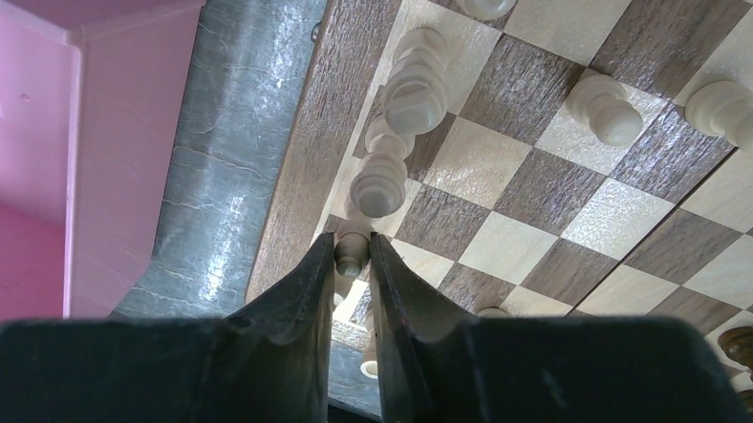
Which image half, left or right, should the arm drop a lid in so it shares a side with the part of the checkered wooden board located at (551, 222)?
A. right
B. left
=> A. right
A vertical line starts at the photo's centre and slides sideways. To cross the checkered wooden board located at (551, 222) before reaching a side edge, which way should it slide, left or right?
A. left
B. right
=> B. right
